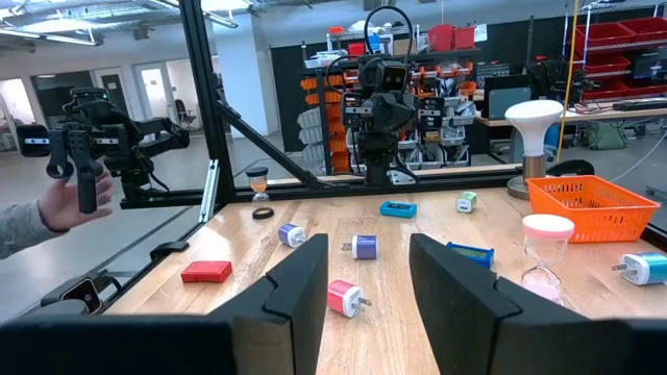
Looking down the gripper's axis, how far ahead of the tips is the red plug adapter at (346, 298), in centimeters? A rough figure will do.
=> 20 centimeters
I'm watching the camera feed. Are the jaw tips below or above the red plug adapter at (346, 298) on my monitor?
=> above
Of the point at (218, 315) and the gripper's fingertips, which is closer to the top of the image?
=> the gripper's fingertips
